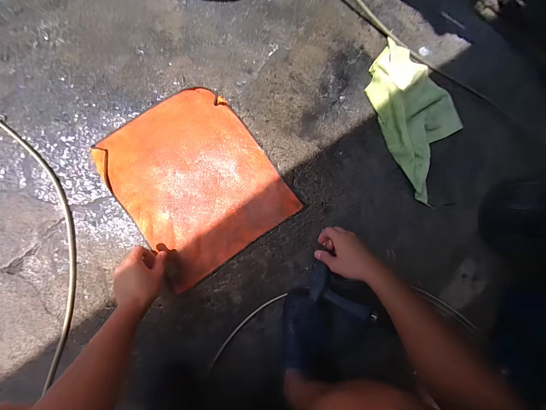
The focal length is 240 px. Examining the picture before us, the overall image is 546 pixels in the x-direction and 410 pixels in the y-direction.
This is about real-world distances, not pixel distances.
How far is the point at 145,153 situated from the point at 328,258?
493 mm

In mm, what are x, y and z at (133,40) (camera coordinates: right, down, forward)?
(-351, -414, 597)

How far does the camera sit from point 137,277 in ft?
1.468

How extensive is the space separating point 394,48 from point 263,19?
14.91 inches

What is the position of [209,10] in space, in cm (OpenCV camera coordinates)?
(-16.8, -51.5, 62.7)

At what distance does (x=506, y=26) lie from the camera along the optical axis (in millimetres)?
802

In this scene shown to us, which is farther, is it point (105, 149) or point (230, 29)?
point (230, 29)

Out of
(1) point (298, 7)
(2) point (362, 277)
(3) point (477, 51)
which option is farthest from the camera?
(3) point (477, 51)

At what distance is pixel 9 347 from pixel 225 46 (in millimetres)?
878

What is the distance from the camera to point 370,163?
2.101ft

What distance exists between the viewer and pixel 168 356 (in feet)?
1.892

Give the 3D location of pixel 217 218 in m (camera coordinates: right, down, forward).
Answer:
(-0.137, 0.033, 0.589)

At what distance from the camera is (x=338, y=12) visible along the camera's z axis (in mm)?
669

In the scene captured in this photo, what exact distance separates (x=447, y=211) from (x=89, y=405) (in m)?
0.846

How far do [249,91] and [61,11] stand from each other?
20.72 inches

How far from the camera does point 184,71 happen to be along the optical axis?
60.2 centimetres

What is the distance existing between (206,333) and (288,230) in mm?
328

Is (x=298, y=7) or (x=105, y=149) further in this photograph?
(x=298, y=7)

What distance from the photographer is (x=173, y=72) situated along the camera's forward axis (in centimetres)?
59.9

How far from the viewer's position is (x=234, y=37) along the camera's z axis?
621 millimetres

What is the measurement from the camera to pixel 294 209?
61.1cm

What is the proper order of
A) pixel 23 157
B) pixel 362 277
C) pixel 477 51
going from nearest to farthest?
pixel 362 277 < pixel 23 157 < pixel 477 51
